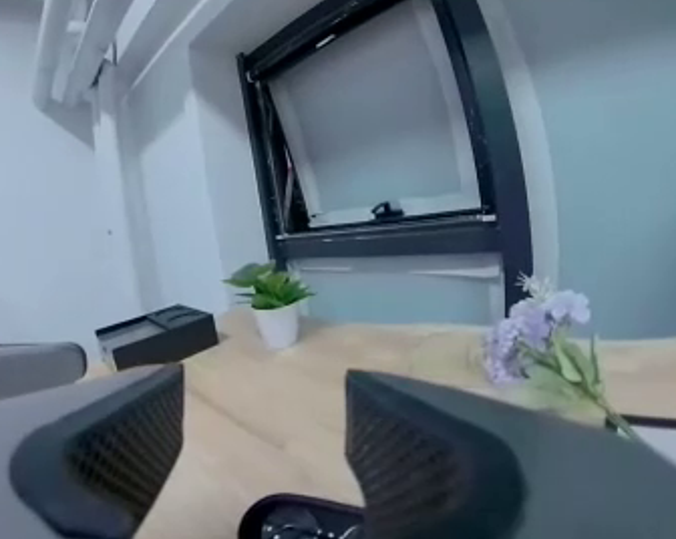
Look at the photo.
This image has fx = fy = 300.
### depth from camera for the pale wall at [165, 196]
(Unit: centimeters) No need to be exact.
Approximately 126 centimeters.

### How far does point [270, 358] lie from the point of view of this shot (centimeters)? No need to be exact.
Around 63 centimeters.

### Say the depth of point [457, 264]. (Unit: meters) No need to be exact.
Approximately 0.94 meters.

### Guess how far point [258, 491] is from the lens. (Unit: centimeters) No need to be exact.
Around 31 centimeters.

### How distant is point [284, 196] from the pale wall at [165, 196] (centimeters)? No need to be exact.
Best guess: 58 centimeters.

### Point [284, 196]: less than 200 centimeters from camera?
yes

